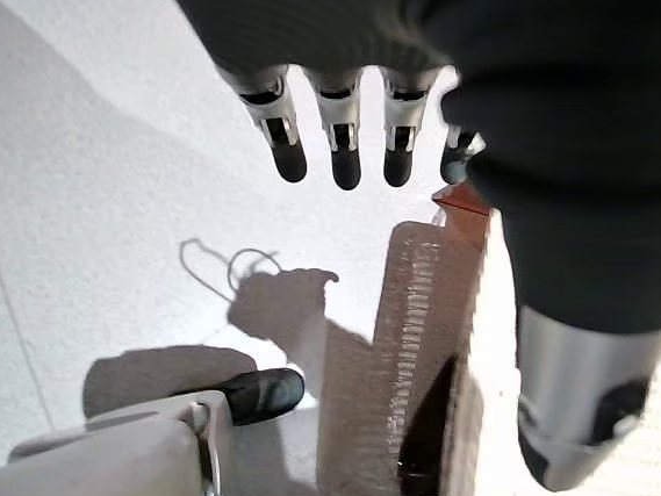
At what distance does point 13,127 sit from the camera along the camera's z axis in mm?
555

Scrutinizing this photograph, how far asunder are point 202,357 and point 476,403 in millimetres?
412

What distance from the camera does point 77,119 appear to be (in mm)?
569

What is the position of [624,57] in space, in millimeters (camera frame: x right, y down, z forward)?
(35, -23, 44)

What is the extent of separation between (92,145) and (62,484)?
0.505 meters

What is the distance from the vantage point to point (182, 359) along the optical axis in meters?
0.512

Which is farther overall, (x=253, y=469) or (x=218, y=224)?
(x=218, y=224)

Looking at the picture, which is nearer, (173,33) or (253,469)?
(253,469)

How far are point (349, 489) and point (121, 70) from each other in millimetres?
705

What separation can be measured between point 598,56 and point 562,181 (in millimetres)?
16

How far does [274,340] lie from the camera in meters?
0.532

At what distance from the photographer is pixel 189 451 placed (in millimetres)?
282

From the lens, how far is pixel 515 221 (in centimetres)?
6.2

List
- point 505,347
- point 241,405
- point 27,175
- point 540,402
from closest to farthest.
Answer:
point 540,402 < point 505,347 < point 241,405 < point 27,175

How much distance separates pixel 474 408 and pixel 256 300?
1.268 feet

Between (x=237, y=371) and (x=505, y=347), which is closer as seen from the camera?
(x=505, y=347)

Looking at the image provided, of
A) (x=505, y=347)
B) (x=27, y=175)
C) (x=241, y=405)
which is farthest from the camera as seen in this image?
(x=27, y=175)

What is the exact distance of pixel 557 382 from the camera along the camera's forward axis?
0.071 metres

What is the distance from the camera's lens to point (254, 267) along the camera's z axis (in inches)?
21.75

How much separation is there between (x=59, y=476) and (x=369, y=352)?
404 mm

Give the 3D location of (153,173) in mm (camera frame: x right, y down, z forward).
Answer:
(-259, -107, 565)

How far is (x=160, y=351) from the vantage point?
511 millimetres

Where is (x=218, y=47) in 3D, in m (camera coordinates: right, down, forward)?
(-0.025, -0.046, 0.090)
